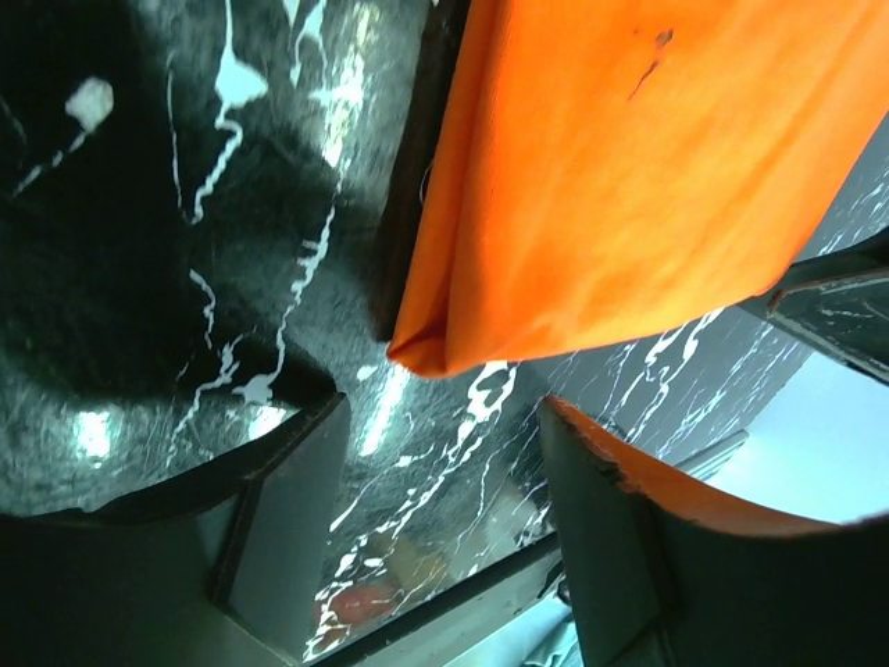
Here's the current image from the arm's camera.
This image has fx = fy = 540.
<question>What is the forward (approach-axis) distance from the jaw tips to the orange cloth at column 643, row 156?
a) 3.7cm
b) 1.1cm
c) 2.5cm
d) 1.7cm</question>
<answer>a</answer>
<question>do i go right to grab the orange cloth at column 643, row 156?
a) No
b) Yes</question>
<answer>b</answer>
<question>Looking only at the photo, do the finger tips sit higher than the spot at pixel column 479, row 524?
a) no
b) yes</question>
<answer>b</answer>
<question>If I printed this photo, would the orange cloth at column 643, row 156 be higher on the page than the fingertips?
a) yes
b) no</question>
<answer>a</answer>
